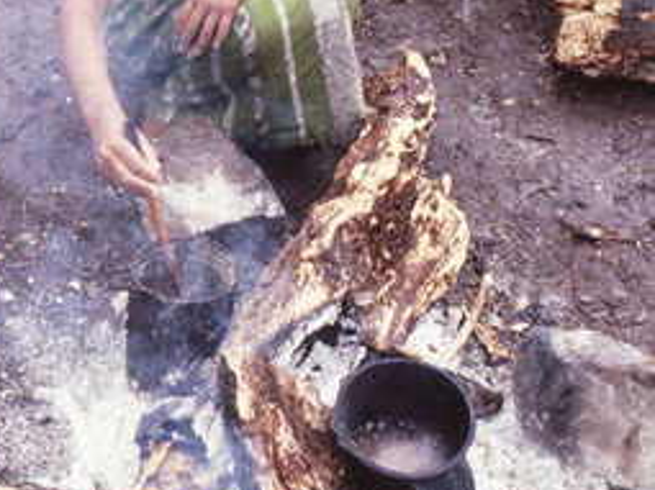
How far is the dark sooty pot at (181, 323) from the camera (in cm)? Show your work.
Opposite edges: (179, 236), (179, 382)
Physical size ≈ 35.8 cm
Size in pixels = 382 − 236 = 146 px
Focal length ≈ 1020 px
Distance = focal length × physical size / size in pixels = 1020 × 35.8 / 146 = 250.1 cm
